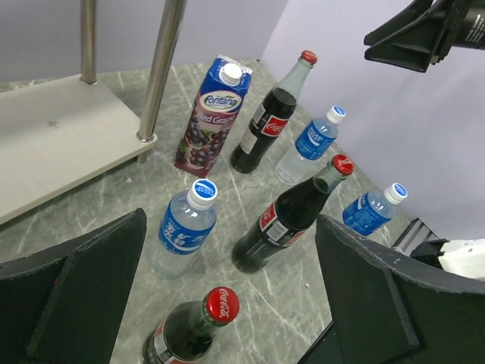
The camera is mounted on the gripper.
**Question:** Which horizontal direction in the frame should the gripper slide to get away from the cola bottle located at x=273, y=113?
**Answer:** Left.

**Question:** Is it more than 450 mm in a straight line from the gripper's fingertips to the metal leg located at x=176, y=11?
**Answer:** No.

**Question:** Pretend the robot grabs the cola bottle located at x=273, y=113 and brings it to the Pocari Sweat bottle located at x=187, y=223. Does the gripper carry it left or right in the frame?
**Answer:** Left.

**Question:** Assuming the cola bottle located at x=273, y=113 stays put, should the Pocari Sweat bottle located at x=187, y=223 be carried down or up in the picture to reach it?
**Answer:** Up.

